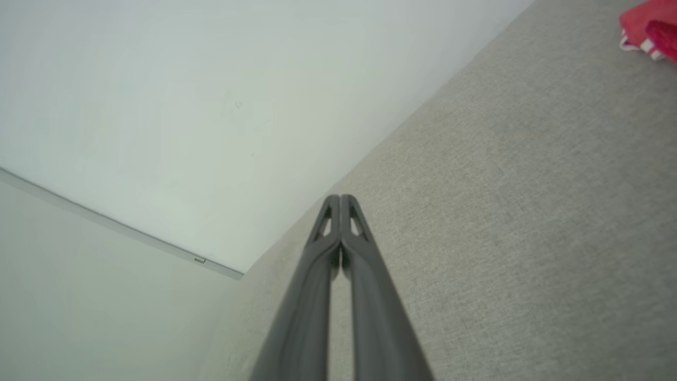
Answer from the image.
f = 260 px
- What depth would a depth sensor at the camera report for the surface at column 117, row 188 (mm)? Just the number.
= 807
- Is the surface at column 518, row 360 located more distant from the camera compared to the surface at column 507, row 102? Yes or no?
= no
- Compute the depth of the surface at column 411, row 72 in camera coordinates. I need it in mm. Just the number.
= 542
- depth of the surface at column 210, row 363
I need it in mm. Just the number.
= 547
